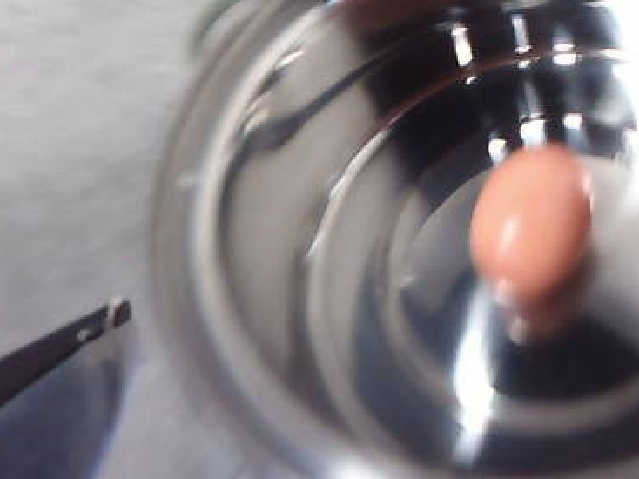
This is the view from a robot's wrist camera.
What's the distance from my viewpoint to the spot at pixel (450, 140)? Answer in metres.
0.335 metres

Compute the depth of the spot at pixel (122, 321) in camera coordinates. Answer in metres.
0.126 metres

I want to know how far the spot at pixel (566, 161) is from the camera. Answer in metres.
0.273 metres

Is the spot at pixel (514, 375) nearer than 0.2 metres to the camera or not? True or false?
false

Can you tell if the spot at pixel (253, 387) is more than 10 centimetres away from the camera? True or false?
true

